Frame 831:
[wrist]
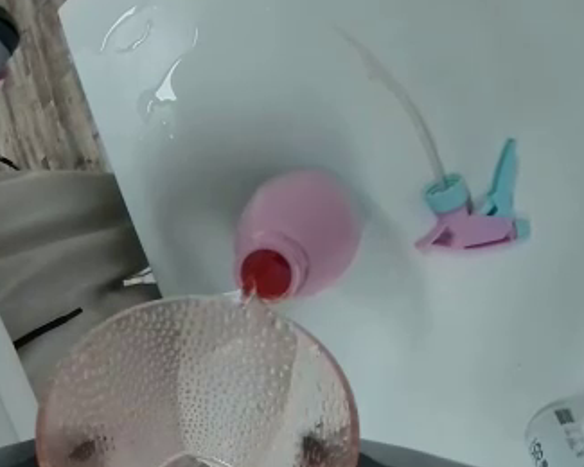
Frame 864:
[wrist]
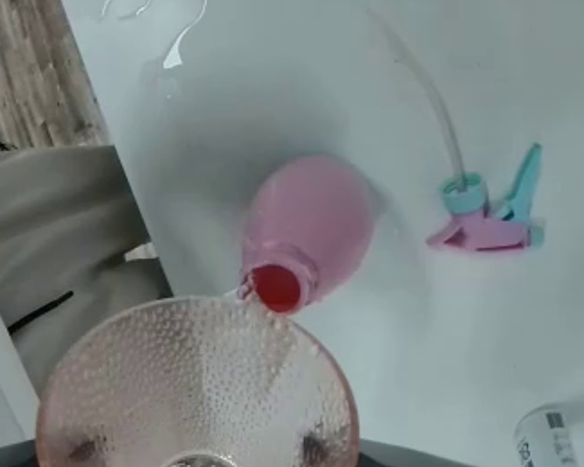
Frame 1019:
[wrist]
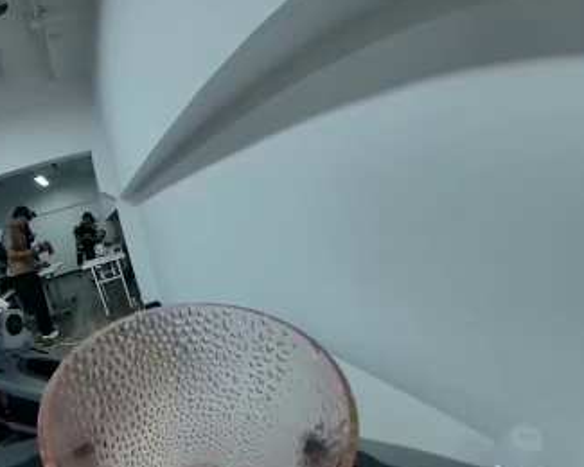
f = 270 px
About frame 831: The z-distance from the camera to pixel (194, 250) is 0.271 meters.
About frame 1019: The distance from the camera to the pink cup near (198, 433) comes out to 0.083 meters.
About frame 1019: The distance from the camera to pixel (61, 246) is 4.188 meters.
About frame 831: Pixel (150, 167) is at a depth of 0.260 meters.
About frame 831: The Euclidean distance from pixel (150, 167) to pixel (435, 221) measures 0.267 meters.
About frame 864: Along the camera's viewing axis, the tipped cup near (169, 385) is 0.068 meters out.
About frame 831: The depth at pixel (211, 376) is 0.071 meters.
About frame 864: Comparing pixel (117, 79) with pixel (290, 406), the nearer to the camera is pixel (290, 406).
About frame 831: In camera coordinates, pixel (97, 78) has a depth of 0.246 meters.
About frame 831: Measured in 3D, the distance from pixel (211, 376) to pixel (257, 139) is 0.212 meters.
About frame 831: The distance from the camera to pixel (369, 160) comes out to 0.234 meters.
